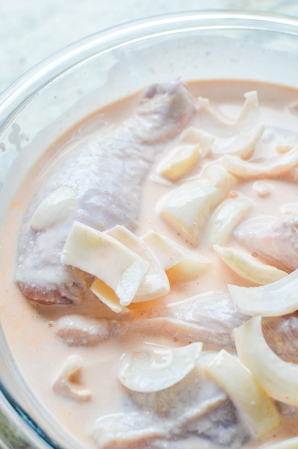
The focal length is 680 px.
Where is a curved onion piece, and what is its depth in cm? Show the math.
Location: (105, 260)
Endpoints: (69, 235), (140, 284)
Span in the image = √((140 − 69)² + (284 − 235)²) = 86 px
Physical span ≈ 3.7 cm
Distance = focal length × physical span ÷ span in the image = 680 × 3.7 ÷ 86 = 29.3 cm
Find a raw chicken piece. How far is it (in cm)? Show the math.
Location: (98, 190)
Endpoints: (23, 292), (179, 82)
Span in the image = √((179 − 23)² + (292 − 82)²) = 262 px
Physical span ≈ 12.7 cm
Distance = focal length × physical span ÷ span in the image = 680 × 12.7 ÷ 262 = 33.0 cm
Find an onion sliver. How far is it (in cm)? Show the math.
Location: (244, 392)
Endpoints: (215, 355), (273, 429)
Span in the image = √((273 − 215)² + (429 − 355)²) = 94 px
Physical span ≈ 3.7 cm
Distance = focal length × physical span ÷ span in the image = 680 × 3.7 ÷ 94 = 26.8 cm
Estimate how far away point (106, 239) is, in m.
0.289
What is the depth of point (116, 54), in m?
0.386
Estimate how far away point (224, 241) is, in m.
0.320
